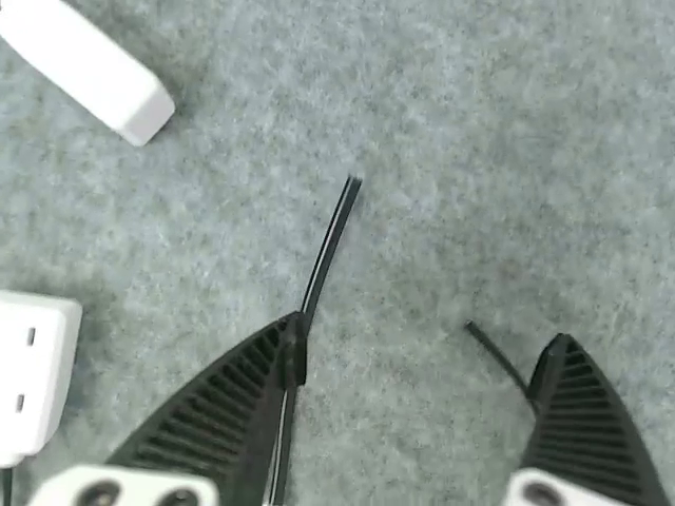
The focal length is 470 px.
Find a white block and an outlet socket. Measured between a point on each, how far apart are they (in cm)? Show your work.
White block: at (90, 69), depth ≈ 14.4 cm
Outlet socket: at (26, 369), depth ≈ 15.5 cm
Gap in the image plane ≈ 9.7 cm
Depth gap = 15.5 − 14.4 = 1.1 cm
Straight-line distance = √(gap in the image plane² + depth gap²) = √(9.7² + 1.1²) = 9.8 cm
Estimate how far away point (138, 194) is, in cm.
17.4
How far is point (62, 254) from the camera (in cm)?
16.9
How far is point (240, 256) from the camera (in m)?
0.180
